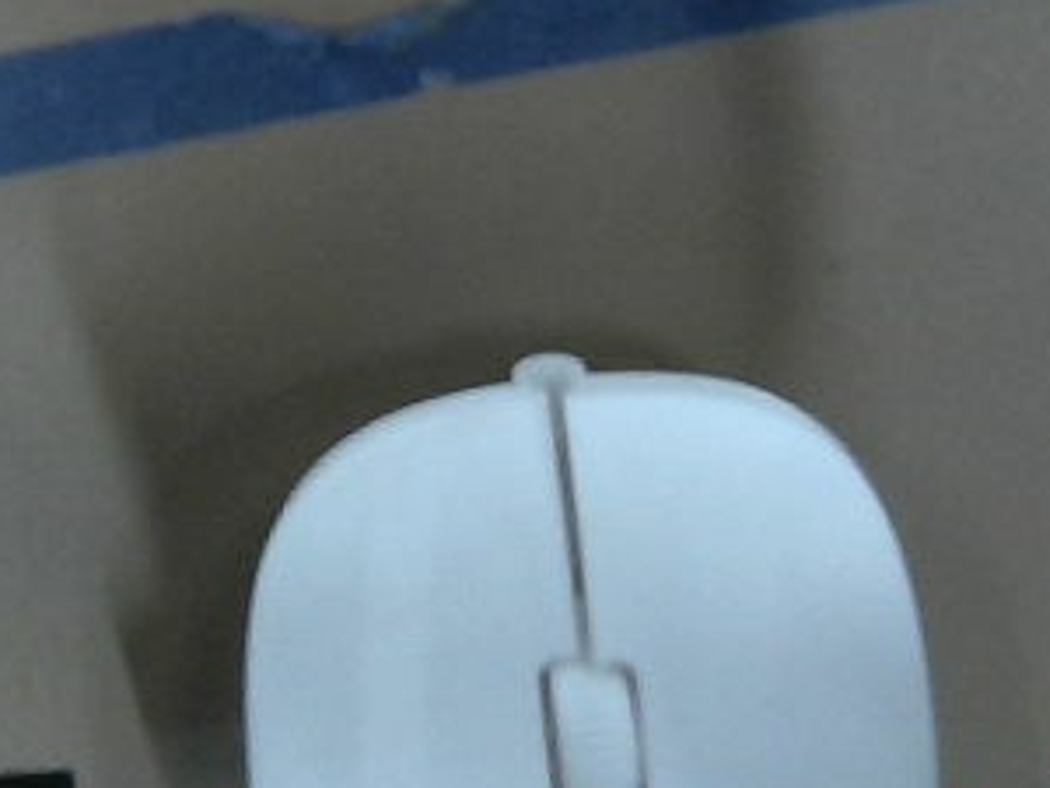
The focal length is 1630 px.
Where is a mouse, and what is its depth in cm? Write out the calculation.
Position in the image: (589, 723)
Opposite edges: (246, 703), (929, 703)
Apparent size = 929 - 246 = 683 px
True size ≈ 5.6 cm
Distance from the camera = focal length · true size / apparent size = 1630 · 5.6 / 683 = 13.4 cm
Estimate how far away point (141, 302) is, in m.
0.14
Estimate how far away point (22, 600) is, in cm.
14.9
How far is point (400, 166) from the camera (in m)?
0.14
